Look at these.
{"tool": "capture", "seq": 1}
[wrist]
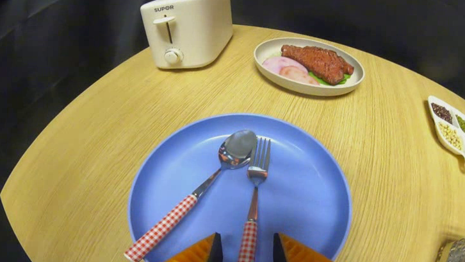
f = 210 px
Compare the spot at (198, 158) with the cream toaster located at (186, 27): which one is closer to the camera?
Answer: spot at (198, 158)
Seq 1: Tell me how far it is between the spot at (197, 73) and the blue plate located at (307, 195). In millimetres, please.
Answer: 304
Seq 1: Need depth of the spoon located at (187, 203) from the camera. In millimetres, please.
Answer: 177
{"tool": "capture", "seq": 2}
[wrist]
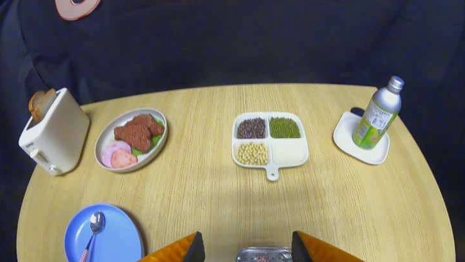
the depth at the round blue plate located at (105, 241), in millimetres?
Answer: 295
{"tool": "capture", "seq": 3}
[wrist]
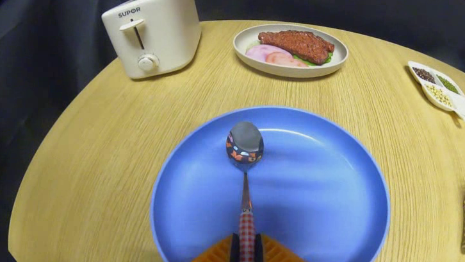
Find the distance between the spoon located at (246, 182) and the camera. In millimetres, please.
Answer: 182
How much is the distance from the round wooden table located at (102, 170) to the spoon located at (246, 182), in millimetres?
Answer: 190
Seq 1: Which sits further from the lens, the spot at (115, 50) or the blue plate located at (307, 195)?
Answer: spot at (115, 50)
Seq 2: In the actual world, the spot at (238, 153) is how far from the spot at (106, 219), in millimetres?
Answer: 316
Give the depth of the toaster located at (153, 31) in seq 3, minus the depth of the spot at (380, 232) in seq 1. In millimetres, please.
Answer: 115
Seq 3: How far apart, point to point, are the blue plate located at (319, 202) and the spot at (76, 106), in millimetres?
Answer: 457
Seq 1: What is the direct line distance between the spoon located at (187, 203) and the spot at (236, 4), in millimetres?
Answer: 776
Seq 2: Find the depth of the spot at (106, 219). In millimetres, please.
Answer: 330
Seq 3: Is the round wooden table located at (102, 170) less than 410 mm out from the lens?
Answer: yep
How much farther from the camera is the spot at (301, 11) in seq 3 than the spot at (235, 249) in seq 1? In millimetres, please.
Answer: 368
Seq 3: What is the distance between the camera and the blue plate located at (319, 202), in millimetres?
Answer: 169
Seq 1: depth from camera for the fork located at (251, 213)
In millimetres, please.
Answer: 172
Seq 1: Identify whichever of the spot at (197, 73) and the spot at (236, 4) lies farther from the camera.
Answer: spot at (236, 4)
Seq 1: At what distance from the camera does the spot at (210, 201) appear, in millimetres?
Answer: 194
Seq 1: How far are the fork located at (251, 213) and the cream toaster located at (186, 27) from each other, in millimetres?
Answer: 323
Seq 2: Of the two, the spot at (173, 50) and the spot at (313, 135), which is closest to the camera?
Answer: spot at (313, 135)
